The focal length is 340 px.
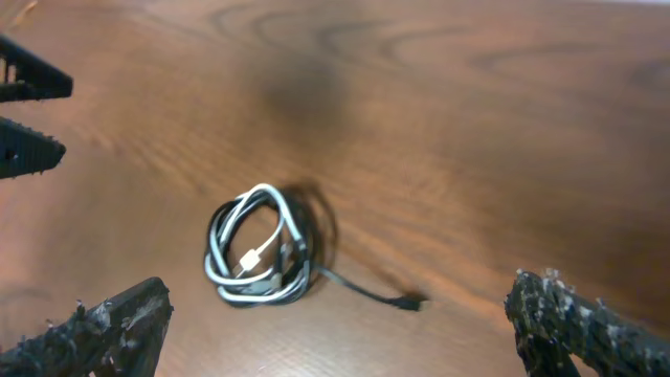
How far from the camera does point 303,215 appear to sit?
0.326m

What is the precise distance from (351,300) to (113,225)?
0.311m

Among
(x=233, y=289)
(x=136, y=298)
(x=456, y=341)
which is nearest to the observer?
(x=136, y=298)

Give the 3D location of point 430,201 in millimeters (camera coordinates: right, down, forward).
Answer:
(90, 13, 308)

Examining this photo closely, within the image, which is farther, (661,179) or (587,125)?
(587,125)

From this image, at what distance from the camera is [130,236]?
15.68 inches

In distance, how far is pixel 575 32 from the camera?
32.9 cm

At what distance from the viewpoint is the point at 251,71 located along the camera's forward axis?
0.444m

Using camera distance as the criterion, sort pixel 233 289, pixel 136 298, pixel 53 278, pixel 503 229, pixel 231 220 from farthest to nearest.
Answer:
pixel 53 278, pixel 231 220, pixel 233 289, pixel 503 229, pixel 136 298

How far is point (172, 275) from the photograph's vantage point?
0.360 m

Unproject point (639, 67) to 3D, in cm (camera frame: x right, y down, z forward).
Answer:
(27.2, -10.6, 29.8)

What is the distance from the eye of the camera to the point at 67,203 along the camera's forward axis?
0.454 meters

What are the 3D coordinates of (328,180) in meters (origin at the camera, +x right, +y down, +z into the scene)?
(-0.004, -0.006, 0.348)

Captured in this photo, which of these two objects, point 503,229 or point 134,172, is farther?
point 134,172

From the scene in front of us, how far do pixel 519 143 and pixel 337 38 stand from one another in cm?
24.7

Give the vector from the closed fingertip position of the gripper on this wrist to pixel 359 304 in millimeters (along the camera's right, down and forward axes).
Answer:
(24, 66, 197)

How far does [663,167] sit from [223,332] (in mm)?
396

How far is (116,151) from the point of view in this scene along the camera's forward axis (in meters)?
0.464

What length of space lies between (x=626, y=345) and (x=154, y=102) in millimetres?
540

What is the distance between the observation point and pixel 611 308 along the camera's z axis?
239 mm

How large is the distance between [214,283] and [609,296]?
1.098ft

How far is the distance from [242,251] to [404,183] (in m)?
0.176

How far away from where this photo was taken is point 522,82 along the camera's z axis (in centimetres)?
32.5

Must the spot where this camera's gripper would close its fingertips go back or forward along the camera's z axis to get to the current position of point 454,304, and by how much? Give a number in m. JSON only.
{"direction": "forward", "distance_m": 0.176}

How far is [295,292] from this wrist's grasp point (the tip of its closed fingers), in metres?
0.214

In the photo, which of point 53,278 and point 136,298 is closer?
point 136,298

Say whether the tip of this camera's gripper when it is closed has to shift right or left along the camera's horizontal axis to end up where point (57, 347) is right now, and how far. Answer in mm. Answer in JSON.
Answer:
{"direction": "left", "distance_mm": 48}
